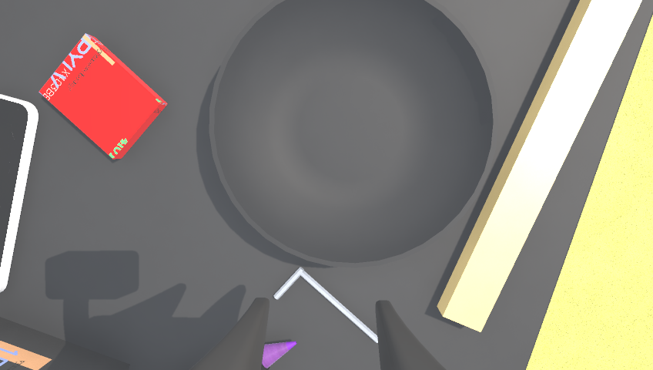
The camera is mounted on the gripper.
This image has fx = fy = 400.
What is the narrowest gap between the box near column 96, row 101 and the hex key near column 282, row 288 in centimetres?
14.2 cm
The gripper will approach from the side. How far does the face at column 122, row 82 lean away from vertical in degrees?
90 degrees
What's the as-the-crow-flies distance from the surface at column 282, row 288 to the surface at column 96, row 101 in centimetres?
17.6 cm
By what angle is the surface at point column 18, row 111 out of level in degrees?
0 degrees
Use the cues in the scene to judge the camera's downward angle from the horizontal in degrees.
83 degrees
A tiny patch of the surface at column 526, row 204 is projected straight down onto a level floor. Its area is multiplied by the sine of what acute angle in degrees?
90 degrees
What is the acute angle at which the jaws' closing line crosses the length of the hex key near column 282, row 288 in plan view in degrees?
41 degrees
